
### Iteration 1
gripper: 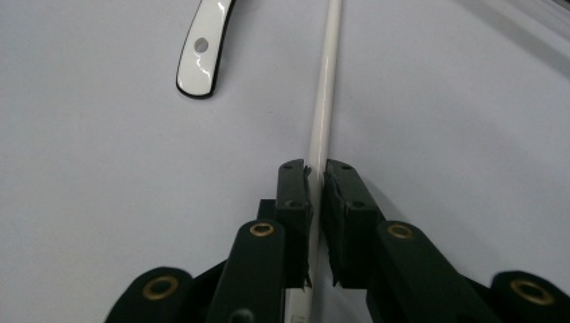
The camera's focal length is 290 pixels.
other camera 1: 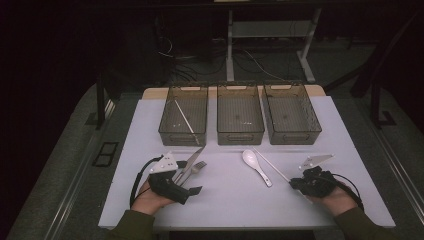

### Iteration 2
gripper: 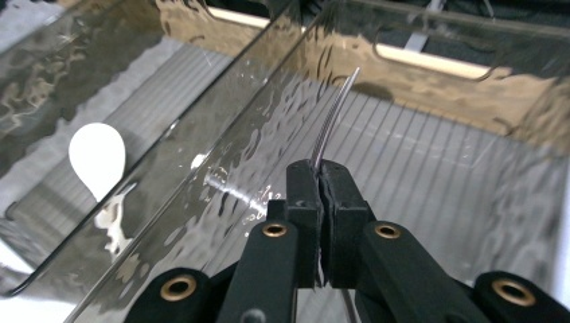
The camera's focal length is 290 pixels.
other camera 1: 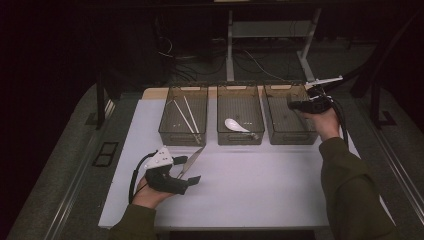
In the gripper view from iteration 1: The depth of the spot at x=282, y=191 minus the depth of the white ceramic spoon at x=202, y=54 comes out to -4.7cm.
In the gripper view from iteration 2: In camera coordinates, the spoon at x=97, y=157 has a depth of 23.7cm.
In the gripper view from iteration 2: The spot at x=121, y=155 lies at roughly 23.7cm from the camera.
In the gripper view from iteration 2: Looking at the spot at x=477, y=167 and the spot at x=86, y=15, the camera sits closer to the spot at x=477, y=167.
